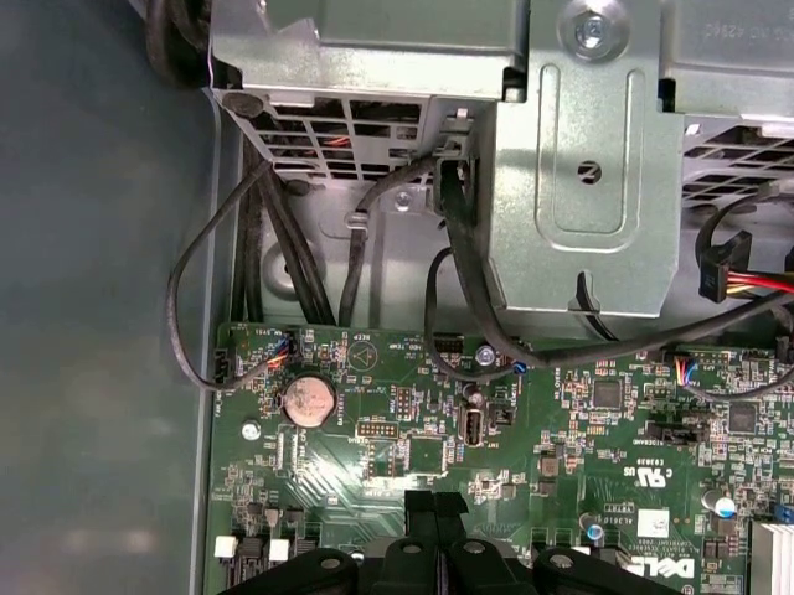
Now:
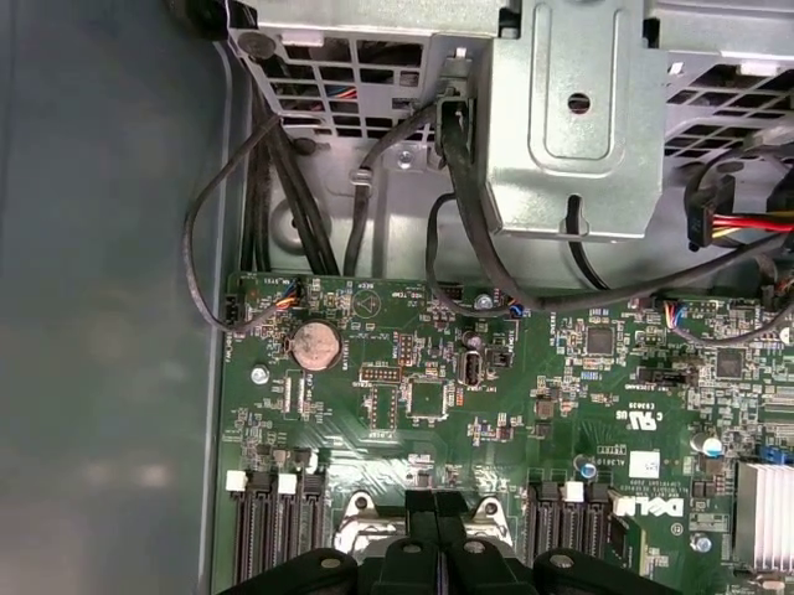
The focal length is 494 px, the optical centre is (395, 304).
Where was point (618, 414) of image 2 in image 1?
[625, 471]
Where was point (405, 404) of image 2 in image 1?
[402, 461]
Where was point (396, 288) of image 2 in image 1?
[393, 339]
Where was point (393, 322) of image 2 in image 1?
[391, 375]
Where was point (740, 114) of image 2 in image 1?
[756, 166]
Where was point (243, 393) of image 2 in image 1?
[234, 449]
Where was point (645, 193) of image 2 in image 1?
[661, 269]
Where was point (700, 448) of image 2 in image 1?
[712, 506]
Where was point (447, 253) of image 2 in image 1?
[449, 297]
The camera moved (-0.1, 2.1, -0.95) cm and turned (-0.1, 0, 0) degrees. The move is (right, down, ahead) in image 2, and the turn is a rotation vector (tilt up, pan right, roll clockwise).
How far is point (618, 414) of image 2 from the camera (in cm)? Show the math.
Match in image 1: (625, 471)
Lens distortion: small
Without the rotation = (625, 471) rotated by (0.1, 0, 0) degrees = (625, 470)
Shift in y = 470 - 414 = 56 px
Pixels from centre = 470 - 304 = 166 px
Depth = (focal length * move down - pixels from centre * move ahead) / shift = (494 * 2.1 - 166 * (-0.95)) / 56 = (1037.4 - (-157.7)) / 56 = 1195.1 / 56 = 21.3 cm
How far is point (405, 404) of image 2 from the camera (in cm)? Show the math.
Match in image 1: (402, 461)
Lens distortion: small
Without the rotation = (402, 461) rotated by (0.1, 0, 0) degrees = (402, 460)
Shift in y = 460 - 404 = 56 px
Pixels from centre = 460 - 304 = 156 px
Depth = (focal length * move down - pixels from centre * move ahead) / shift = (494 * 2.1 - 156 * (-0.95)) / 56 = (1037.4 - (-148.2)) / 56 = 1185.6 / 56 = 21.2 cm
